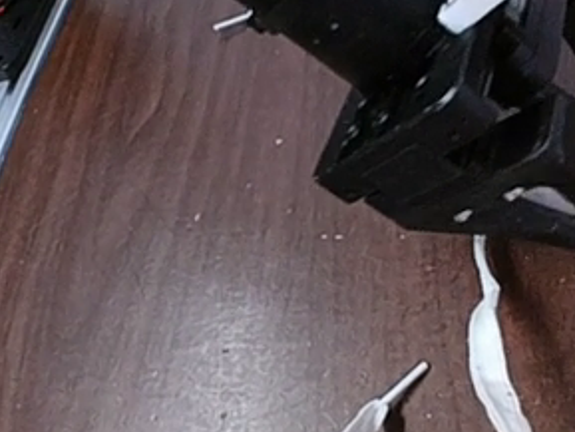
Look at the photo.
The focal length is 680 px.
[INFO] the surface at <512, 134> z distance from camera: 16.9 centimeters
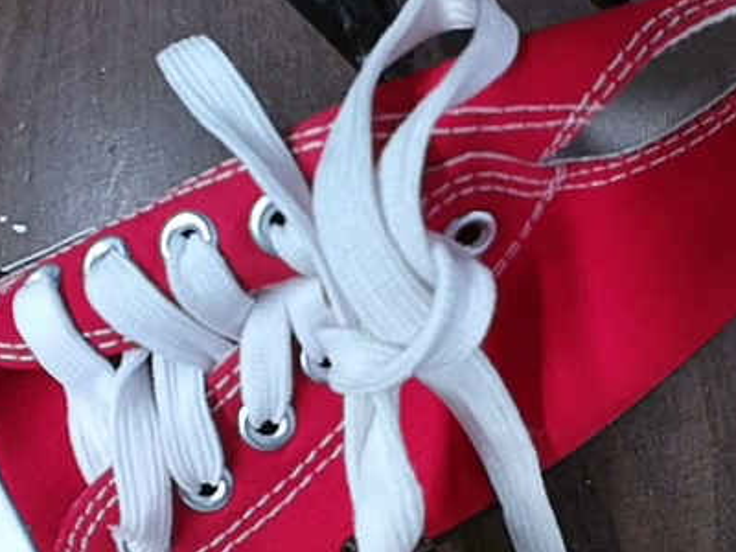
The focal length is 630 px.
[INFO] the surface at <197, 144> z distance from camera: 15.4 centimeters
